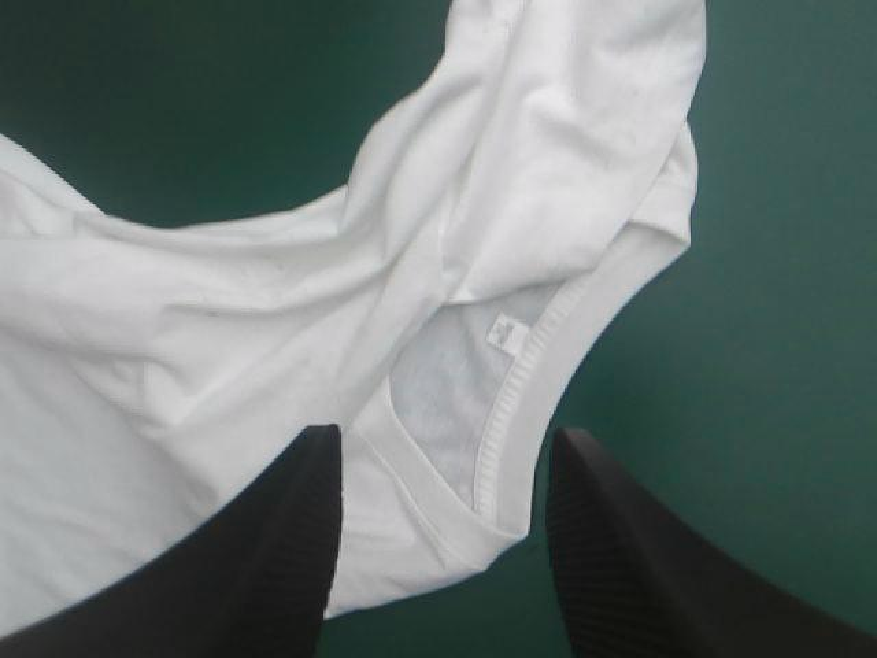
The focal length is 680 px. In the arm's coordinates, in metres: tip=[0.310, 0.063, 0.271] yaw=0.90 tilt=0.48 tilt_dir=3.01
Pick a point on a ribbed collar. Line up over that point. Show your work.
Ribbed collar: at (528, 403)
Where the gripper would land: (545, 391)
Gap right in the image ≈ -0.008 m
Gap up in the image ≈ -0.006 m
Image right, in the arm's axes = (cos(yaw), sin(yaw)) = (cos(0.90), sin(0.90)) = (0.622, 0.783)
Image up, in the arm's axes = (-sin(yaw), cos(yaw)) = (-0.783, 0.622)
Move = gap right * image right + gap up * image up = -0.008 * (0.622, 0.783) + (-0.006) * (-0.783, 0.622) = (0.000, -0.010) m
New position = tip + move = (0.310, 0.063) + (0.000, -0.010) = (0.310, 0.053) m
Distance to move = sqrt(0.000^2 + (-0.010)^2) = 0.010 m
Lined up before moving (within 0.02 m)? 0.010 < 0.02, so yes
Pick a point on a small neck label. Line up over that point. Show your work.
Small neck label: at (507, 331)
Where the gripper would land: (545, 391)
Gap right in the image ≈ -0.018 m
Gap up in the image ≈ 0.026 m
Image right, in the arm's axes = (cos(yaw), sin(yaw)) = (cos(0.90), sin(0.90)) = (0.622, 0.783)
Image up, in the arm's axes = (-sin(yaw), cos(yaw)) = (-0.783, 0.622)
Move = gap right * image right + gap up * image up = -0.018 * (0.622, 0.783) + 0.026 * (-0.783, 0.622) = (-0.032, 0.002) m
New position = tip + move = (0.310, 0.063) + (-0.032, 0.002) = (0.278, 0.065) m
Distance to move = sqrt((-0.032)^2 + 0.002^2) = 0.032 m
Lined up before moving (within 0.02 m)? 0.032 >= 0.02, so no
